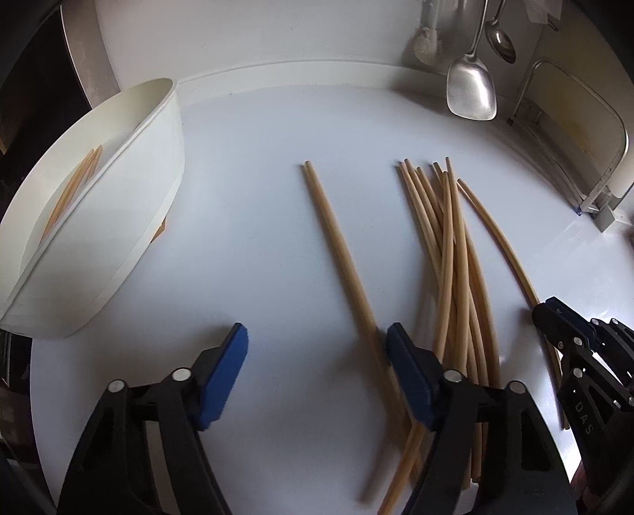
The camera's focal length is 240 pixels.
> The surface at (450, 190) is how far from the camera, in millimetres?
166mm
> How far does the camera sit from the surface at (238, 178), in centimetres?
18.1cm
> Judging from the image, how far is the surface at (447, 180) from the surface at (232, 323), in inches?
7.5in
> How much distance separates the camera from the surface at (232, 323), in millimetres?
126mm
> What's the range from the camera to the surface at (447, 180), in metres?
0.172m
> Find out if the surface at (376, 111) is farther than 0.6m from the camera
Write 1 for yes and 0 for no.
0
